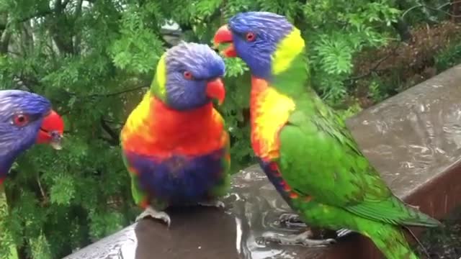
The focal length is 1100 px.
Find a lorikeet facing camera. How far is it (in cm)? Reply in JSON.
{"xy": [178, 134], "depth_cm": 90.1}
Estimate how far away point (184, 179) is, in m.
0.93
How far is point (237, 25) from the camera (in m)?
0.87
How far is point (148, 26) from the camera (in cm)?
115.8
